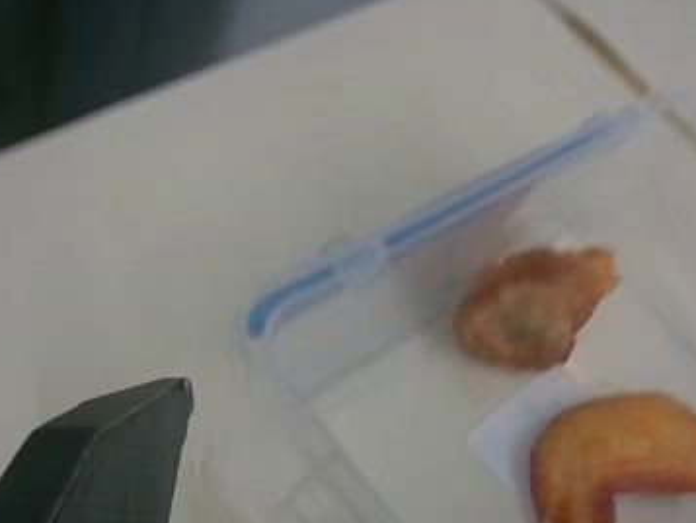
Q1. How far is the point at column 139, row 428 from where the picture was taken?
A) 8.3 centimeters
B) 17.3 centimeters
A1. A)

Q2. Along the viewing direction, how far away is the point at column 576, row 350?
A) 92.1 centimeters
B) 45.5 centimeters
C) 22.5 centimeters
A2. C)

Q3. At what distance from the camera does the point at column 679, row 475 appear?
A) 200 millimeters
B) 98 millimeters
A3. A)

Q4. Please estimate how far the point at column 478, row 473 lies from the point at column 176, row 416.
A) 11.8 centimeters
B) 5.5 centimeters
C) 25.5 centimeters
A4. A)

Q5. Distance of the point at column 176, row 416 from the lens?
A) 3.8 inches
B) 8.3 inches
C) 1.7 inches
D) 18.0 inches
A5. A)

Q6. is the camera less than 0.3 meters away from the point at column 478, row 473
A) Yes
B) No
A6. A)

